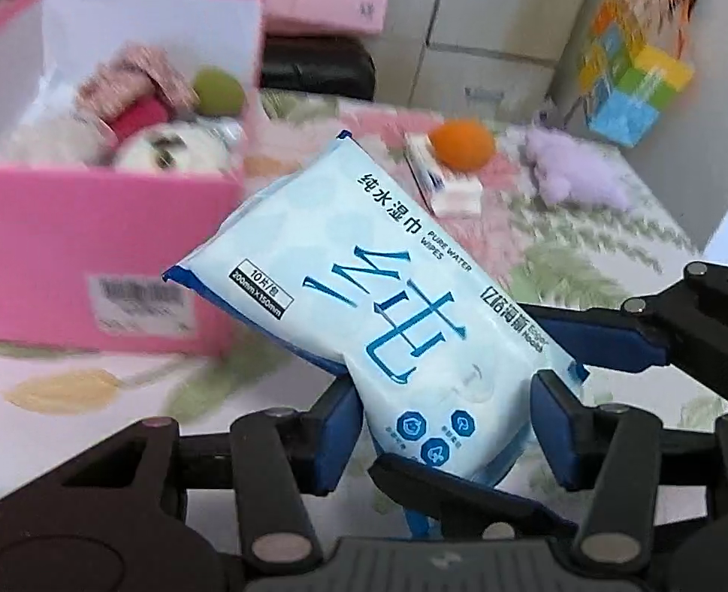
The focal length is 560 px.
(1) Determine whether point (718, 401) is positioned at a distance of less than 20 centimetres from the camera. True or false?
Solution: False
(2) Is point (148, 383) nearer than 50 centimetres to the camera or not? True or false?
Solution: True
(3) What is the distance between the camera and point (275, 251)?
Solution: Looks like 17.1 centimetres.
